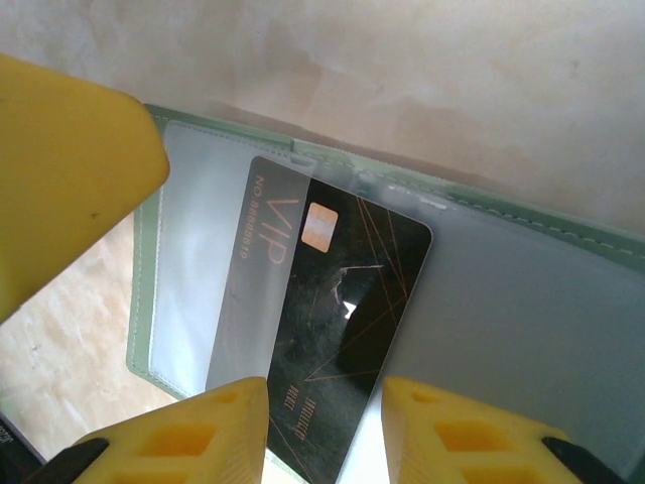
Give the up/down error between the gripper's forward axis and the card @ <343, 292>, measured in the wrist camera view. Answer in m.
up by 0.016 m
How deep is the card @ <343, 292> relative to the fingertips, in the gripper's pointing direction? Answer in m.
0.021 m
Which direction and how far sideways to align the fingertips with the card @ <343, 292>? Answer in m.
right by 0.005 m
